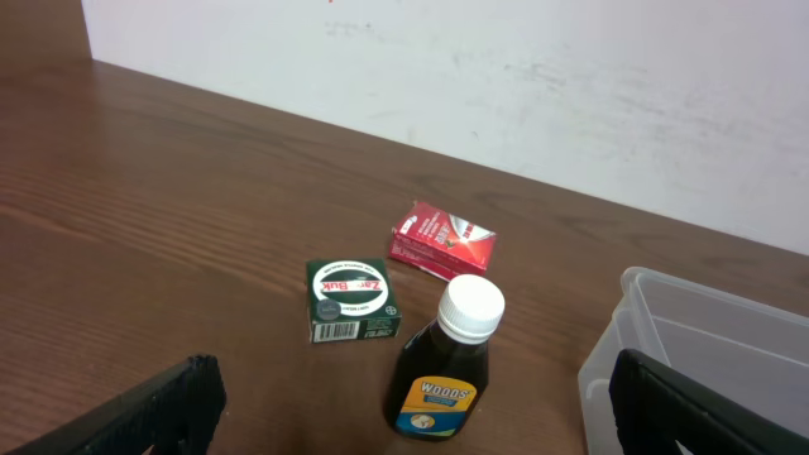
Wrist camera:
Distance, please: fingertips to the white cap at (x=473, y=302). In centimeters, please.
=> About 10.5 centimetres.
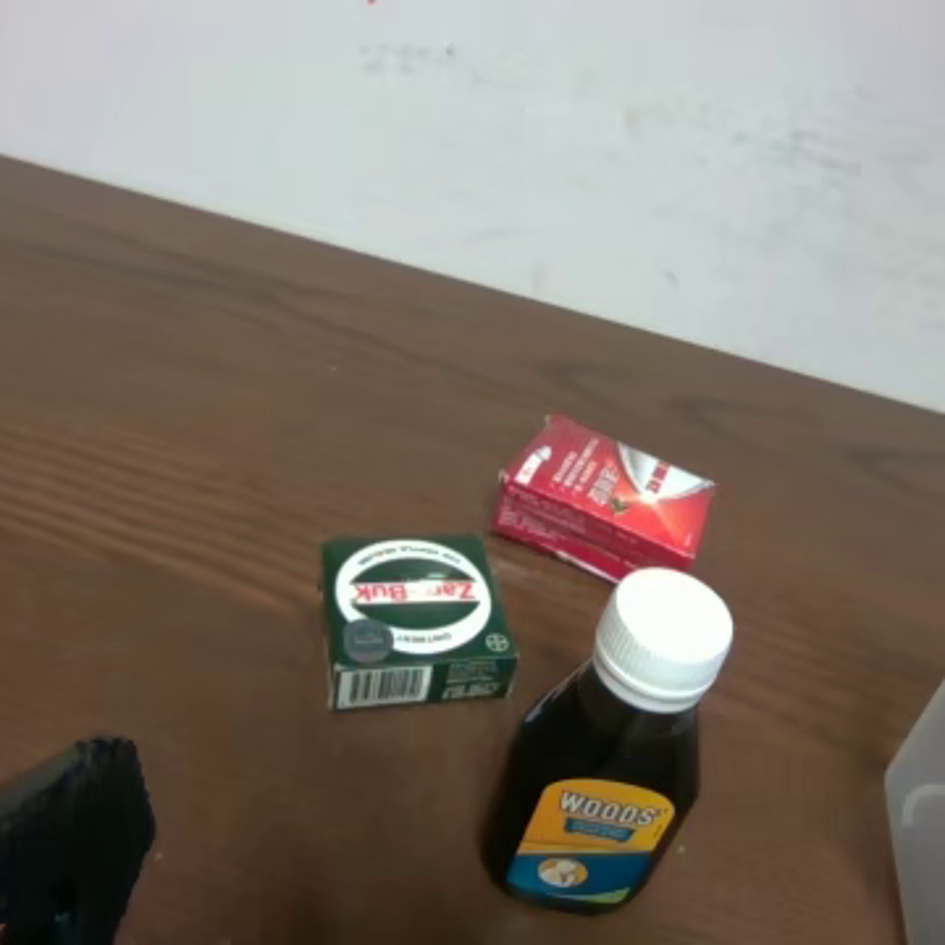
Distance, please: fingertips to the green Zam-Buk box at (x=423, y=647). In centimeters, please.
=> About 19.7 centimetres.
